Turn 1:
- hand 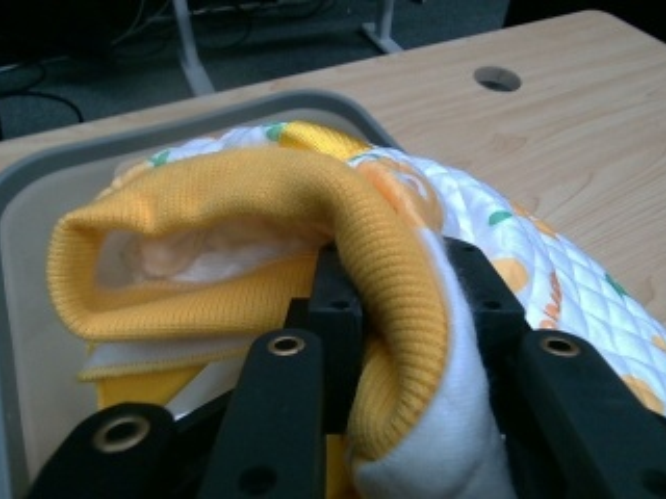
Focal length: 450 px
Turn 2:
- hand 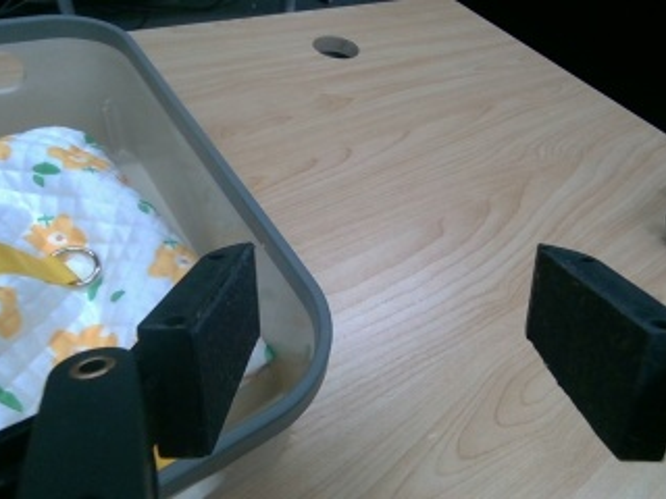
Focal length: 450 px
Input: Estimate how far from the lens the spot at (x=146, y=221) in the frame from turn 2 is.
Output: That's 24.3 cm.
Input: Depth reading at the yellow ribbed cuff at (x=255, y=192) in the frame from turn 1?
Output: Depth: 9.8 cm.
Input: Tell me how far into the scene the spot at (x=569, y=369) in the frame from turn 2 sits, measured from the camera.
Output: 8.3 cm.
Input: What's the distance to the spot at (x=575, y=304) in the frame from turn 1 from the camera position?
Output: Approximately 12.5 cm.
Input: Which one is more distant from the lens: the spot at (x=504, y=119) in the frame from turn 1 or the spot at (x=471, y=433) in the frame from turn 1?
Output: The spot at (x=504, y=119) in the frame from turn 1 is further.
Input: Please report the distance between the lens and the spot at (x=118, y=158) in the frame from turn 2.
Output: Approximately 31.5 cm.
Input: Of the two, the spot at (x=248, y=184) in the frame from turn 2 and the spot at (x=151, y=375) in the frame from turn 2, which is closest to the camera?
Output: The spot at (x=151, y=375) in the frame from turn 2 is nearer.
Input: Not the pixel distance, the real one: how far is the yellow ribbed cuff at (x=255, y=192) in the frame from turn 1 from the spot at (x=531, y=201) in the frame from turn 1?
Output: It's about 30.1 cm.
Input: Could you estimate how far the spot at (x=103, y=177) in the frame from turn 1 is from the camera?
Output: Its depth is about 24.4 cm.
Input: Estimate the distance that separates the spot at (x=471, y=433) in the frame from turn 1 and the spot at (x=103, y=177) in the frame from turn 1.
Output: Roughly 23.6 cm.
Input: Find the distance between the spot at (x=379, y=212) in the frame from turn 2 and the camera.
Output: Approximately 32.4 cm.
